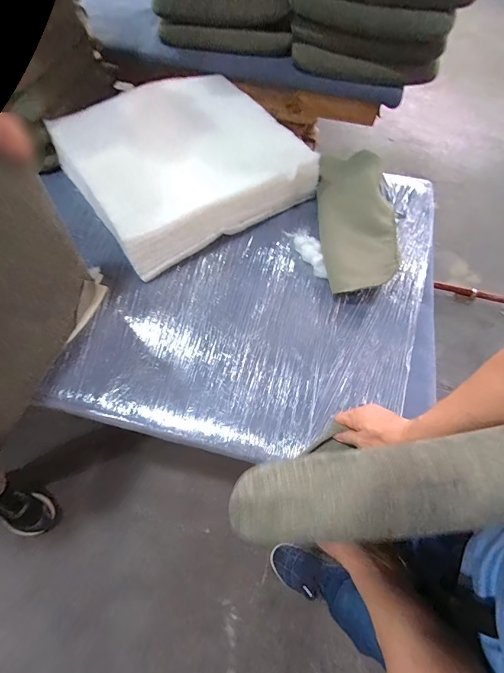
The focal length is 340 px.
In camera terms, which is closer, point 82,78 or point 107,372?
point 107,372

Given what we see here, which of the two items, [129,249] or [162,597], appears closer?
[129,249]

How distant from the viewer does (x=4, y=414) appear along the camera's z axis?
0.63m

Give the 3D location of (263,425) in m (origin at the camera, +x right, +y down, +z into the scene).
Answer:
(0.022, 0.173, 0.668)

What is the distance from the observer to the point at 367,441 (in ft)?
1.71

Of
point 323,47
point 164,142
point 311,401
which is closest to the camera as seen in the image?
point 311,401

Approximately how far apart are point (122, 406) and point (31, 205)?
38.9 cm

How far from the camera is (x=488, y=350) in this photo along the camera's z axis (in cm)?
154.7

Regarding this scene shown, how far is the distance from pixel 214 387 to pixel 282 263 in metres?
0.36

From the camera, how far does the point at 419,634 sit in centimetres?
35.4

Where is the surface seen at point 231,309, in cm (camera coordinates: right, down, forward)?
(-4.7, -6.3, 79.9)

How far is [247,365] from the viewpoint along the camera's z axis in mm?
723

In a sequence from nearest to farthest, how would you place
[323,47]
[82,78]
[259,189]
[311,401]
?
1. [311,401]
2. [259,189]
3. [323,47]
4. [82,78]

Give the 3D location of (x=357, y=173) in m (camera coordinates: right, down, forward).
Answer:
(0.278, -0.427, 0.904)

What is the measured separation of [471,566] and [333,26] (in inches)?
50.23

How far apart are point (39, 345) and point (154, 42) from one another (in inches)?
43.69

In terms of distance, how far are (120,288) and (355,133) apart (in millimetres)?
1941

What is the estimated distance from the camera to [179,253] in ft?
2.70

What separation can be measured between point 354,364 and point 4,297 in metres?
0.66

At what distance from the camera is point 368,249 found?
83.3 centimetres

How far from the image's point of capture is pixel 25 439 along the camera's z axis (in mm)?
1113

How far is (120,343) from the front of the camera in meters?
0.73

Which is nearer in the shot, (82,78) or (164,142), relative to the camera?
(164,142)
